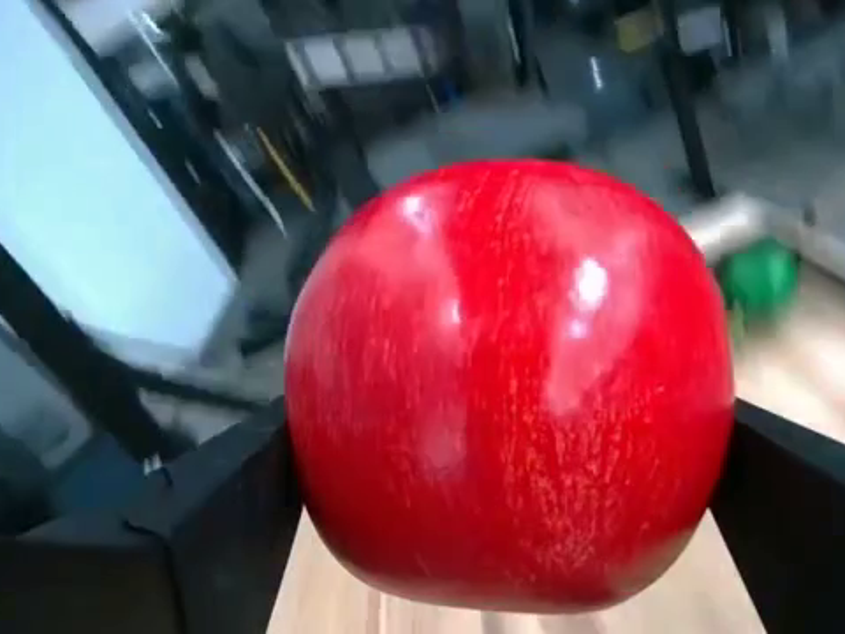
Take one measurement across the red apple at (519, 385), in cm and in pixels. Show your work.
Actual size ≈ 6.7 cm
Edges: (286, 385), (731, 385)
Apparent size = 731 - 286 = 445 px
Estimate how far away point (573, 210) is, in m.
0.081
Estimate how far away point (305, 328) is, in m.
0.087
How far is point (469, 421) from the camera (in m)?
0.074
